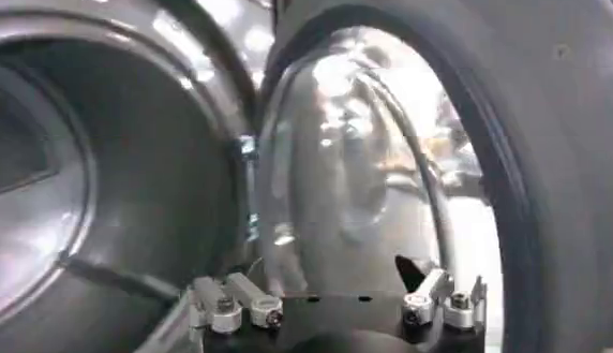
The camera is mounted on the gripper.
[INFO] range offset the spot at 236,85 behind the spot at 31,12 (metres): 0.201
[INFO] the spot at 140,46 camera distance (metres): 0.366
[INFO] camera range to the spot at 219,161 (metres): 0.512
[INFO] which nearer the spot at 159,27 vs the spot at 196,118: spot at 159,27
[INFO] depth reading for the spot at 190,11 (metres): 0.414
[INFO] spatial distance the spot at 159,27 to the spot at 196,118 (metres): 0.115
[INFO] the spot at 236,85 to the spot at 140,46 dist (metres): 0.143
